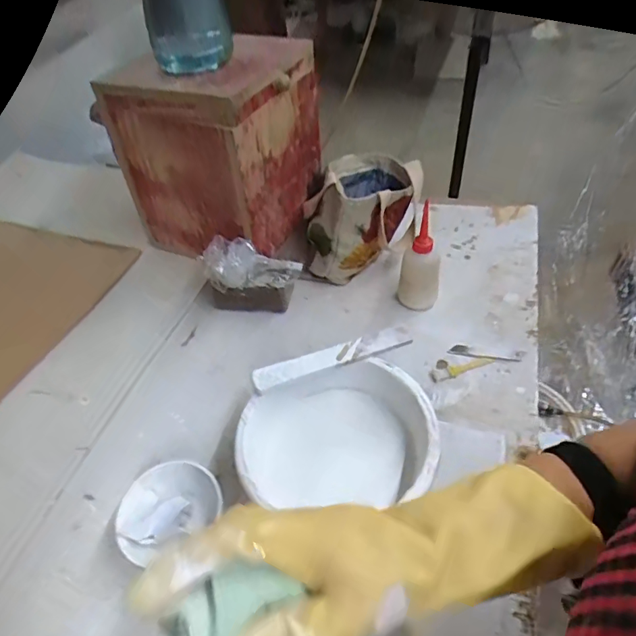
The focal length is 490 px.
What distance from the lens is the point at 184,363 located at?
73.3 centimetres

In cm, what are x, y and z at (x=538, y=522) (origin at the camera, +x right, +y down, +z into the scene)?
(13.4, 12.4, 29.6)

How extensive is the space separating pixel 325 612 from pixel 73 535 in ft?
1.471

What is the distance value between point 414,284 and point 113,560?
1.798 feet

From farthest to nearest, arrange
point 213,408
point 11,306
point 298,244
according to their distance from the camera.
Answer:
point 11,306 > point 298,244 > point 213,408

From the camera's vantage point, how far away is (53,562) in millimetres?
553

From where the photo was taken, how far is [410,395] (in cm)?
56.4

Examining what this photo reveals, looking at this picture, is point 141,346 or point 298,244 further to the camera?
point 298,244

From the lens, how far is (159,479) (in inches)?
22.88

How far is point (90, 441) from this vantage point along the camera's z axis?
25.63 inches

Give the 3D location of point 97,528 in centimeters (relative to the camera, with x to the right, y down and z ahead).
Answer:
(-26.1, 25.0, 57.6)

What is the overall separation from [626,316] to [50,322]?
1.681 meters

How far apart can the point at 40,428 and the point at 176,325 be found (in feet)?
0.769

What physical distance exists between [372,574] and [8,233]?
1.434m

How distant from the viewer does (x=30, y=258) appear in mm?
1373

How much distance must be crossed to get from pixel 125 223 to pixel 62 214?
0.229 m

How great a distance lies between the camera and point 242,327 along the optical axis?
76.3cm

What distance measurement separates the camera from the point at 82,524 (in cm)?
58.1

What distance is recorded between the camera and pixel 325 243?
0.789 m

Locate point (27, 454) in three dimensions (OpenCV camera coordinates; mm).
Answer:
(-380, 178, 636)

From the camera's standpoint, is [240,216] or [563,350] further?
[563,350]

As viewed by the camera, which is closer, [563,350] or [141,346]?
[141,346]

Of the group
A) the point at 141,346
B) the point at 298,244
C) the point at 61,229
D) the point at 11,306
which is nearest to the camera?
the point at 141,346
